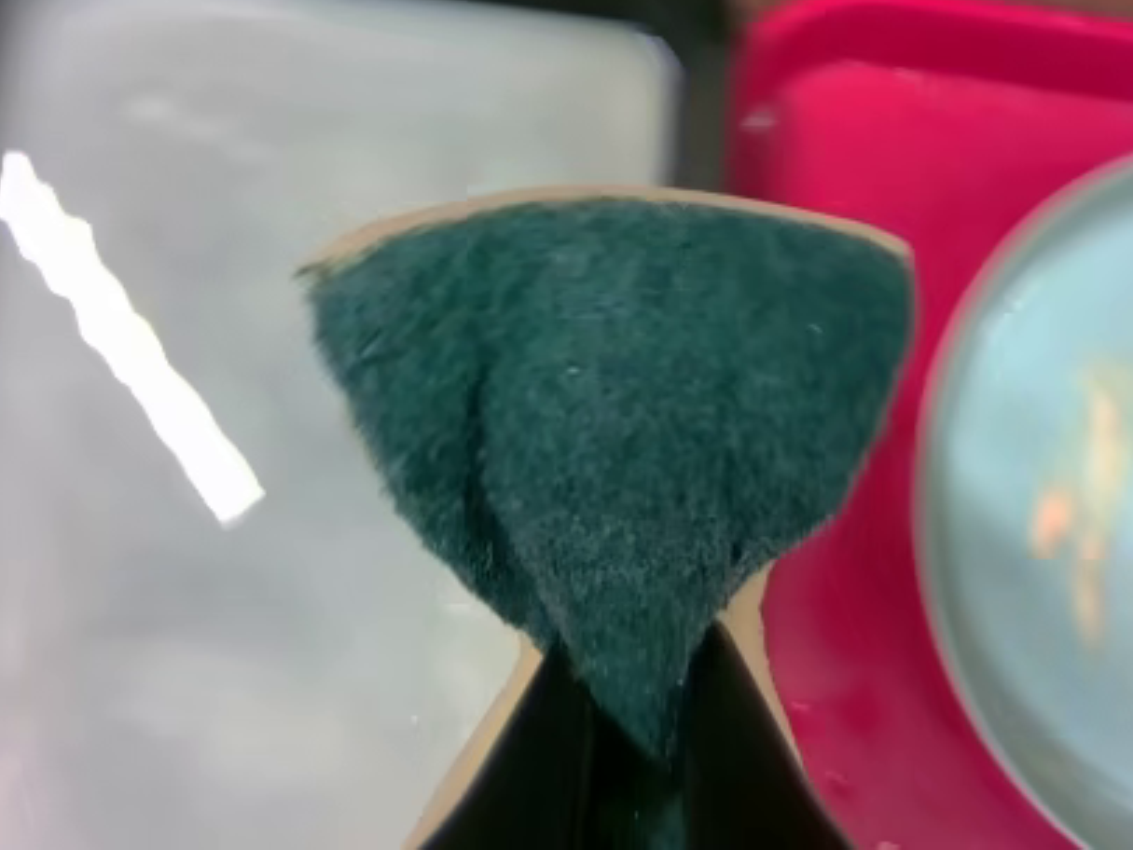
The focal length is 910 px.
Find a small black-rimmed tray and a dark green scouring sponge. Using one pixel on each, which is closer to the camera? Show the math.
Small black-rimmed tray: at (163, 54), depth ≈ 22.1 cm
Dark green scouring sponge: at (611, 359), depth ≈ 8.0 cm
Depths: 8.0 < 22.1
Answer: dark green scouring sponge
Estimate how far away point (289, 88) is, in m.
0.223
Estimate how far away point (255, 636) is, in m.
0.205
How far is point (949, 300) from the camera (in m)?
0.235
